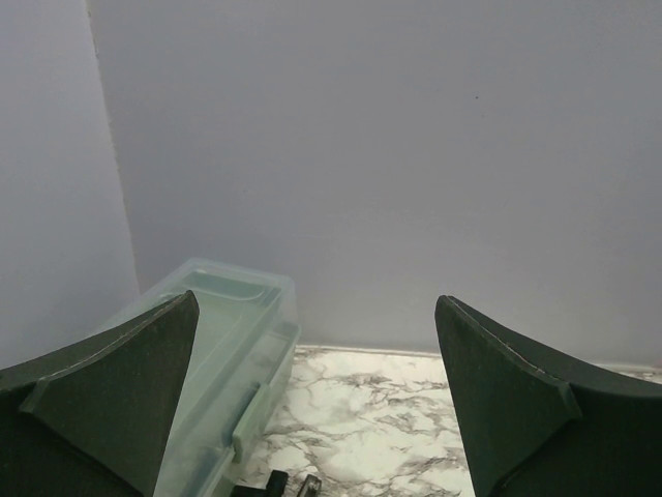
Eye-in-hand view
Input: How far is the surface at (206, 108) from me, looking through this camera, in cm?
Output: 62.8 cm.
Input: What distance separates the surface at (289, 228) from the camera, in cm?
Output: 72.0 cm.
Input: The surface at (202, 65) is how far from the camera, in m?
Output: 0.601 m.
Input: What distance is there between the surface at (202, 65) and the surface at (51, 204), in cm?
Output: 28.7 cm.
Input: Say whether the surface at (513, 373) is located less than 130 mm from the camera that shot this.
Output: Yes.
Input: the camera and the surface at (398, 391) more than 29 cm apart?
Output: Yes.
